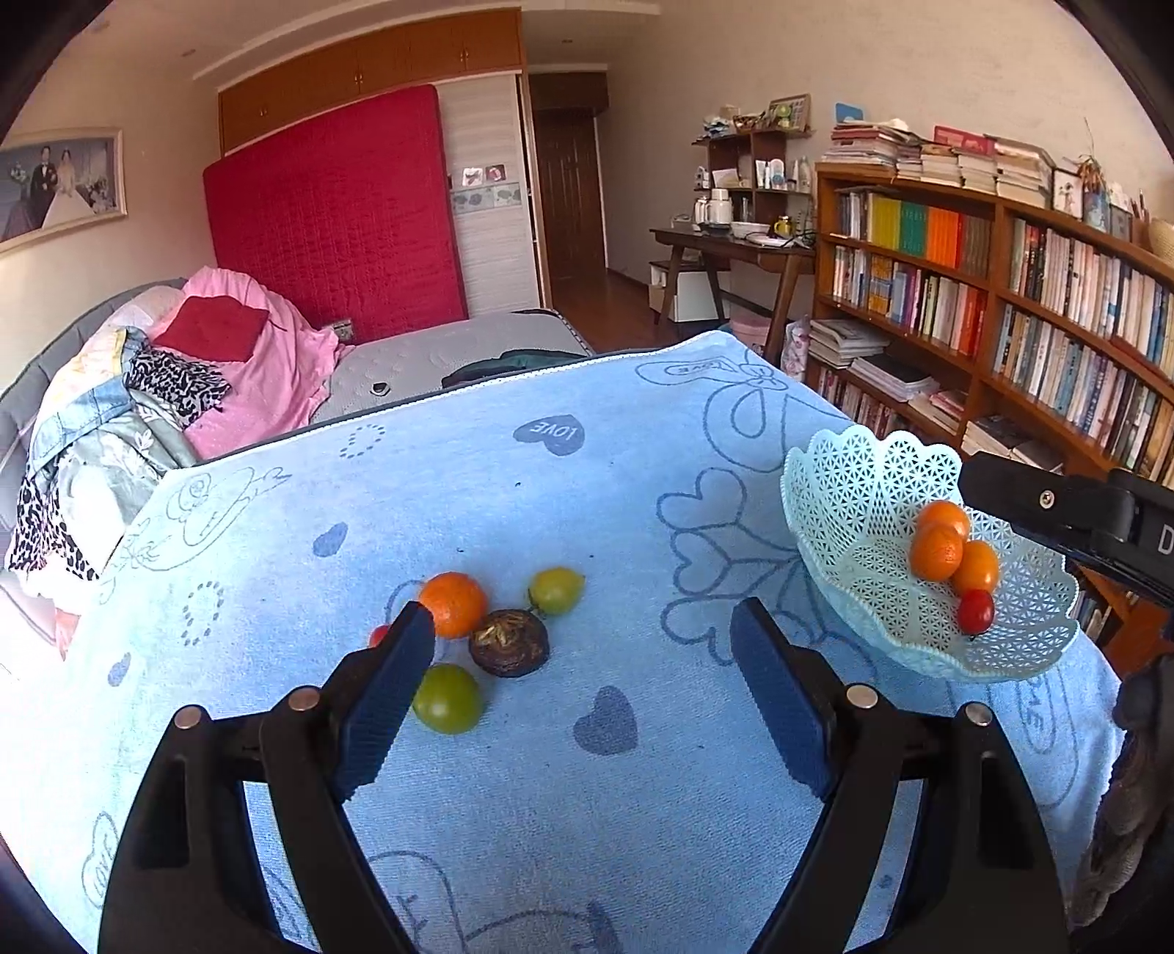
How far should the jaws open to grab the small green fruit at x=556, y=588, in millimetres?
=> 28 mm.
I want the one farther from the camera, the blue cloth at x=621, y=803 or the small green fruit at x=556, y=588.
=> The small green fruit.
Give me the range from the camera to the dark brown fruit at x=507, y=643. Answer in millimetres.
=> 214 mm.
